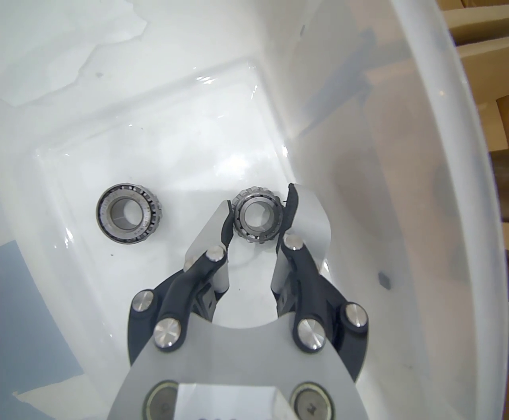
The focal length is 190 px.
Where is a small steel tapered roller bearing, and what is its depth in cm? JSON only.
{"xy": [256, 218], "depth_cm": 13.7}
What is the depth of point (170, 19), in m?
0.125
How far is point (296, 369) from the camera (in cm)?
4.9
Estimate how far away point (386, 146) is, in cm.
6.3
